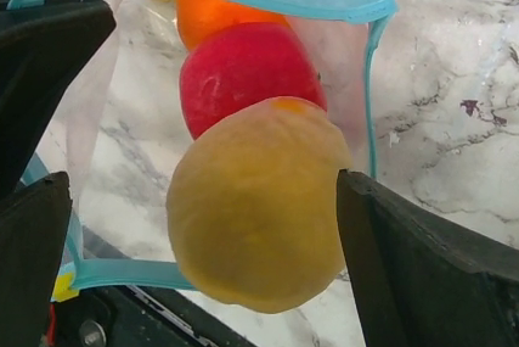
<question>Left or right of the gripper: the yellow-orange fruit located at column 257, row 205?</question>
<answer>Right.</answer>
